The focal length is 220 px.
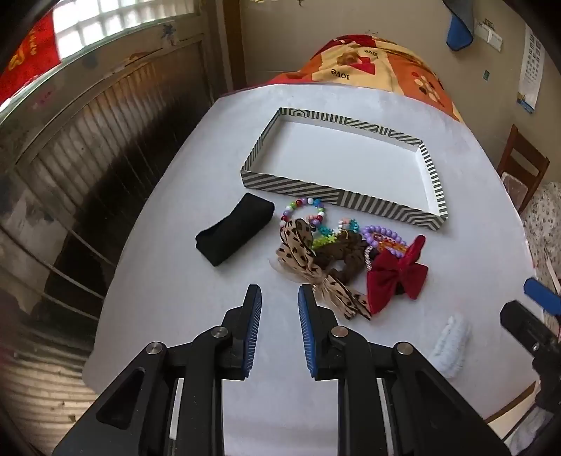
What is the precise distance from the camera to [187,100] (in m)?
0.508

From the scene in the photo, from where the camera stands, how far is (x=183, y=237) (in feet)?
0.956

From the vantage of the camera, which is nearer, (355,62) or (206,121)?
(206,121)

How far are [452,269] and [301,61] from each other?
853 millimetres

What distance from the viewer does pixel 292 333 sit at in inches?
8.53

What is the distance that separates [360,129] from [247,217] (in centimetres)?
36.2

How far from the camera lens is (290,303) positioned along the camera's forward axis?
9.33 inches

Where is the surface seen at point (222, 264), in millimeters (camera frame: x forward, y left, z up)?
(267, 75, -37)

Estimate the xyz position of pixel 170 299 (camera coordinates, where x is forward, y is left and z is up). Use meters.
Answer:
(0.236, 0.137, -0.080)

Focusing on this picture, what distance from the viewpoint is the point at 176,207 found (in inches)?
12.81

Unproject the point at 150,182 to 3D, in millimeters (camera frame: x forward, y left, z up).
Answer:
(450, 321, 129)

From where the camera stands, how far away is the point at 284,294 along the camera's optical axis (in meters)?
0.244

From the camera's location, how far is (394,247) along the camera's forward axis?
0.269 m

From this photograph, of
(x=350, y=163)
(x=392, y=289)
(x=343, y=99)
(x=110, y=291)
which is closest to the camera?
(x=392, y=289)

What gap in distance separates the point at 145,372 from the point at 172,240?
0.868 feet

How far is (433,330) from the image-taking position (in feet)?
0.673

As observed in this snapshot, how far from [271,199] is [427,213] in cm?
24.3

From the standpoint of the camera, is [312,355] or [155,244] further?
[155,244]

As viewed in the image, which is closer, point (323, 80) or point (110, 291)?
point (110, 291)

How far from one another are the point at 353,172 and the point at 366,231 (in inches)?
5.84

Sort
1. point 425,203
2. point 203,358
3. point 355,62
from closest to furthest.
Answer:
point 203,358 < point 425,203 < point 355,62

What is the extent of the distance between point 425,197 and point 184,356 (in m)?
0.433

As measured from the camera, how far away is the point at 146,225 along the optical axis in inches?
11.95
